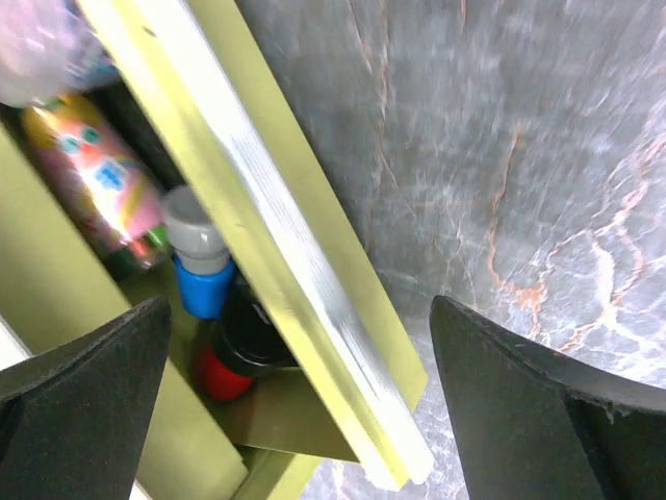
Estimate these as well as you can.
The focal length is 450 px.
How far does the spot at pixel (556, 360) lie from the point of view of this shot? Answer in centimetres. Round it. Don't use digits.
Nine centimetres
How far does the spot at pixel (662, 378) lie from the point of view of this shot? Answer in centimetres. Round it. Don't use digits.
Seventeen centimetres
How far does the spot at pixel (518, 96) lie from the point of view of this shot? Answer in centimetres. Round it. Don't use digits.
Fifteen centimetres
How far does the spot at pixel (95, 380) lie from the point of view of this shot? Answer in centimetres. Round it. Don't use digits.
Nine centimetres
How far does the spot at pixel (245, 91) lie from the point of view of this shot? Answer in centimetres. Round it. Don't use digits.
Fifteen centimetres
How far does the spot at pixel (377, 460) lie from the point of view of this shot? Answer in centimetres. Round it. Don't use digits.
Fifteen centimetres
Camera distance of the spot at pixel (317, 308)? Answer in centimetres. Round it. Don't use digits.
Fourteen centimetres
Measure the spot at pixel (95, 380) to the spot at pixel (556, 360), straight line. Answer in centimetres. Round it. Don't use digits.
Ten centimetres
